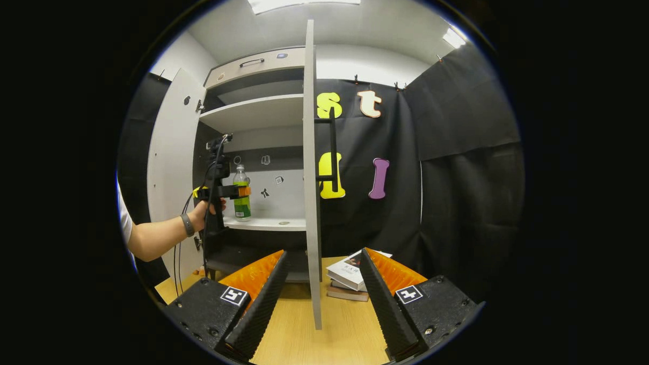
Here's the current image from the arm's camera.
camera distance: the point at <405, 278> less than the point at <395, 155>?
Yep

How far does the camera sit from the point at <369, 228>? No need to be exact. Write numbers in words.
Thirty-eight inches

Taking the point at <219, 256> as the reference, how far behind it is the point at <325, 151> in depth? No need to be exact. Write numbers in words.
Fifteen inches

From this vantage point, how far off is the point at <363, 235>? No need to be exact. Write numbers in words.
Thirty-eight inches

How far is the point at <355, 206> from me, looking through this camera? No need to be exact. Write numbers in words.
Thirty-eight inches

